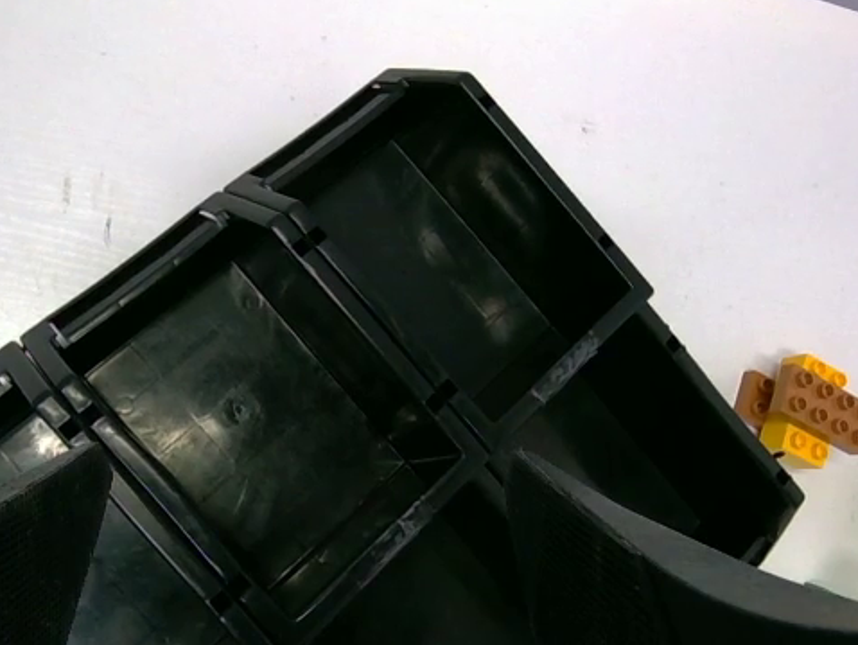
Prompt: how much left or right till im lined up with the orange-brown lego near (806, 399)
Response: 28.3 centimeters right

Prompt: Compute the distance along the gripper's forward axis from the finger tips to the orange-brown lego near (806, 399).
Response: 17.2 centimeters

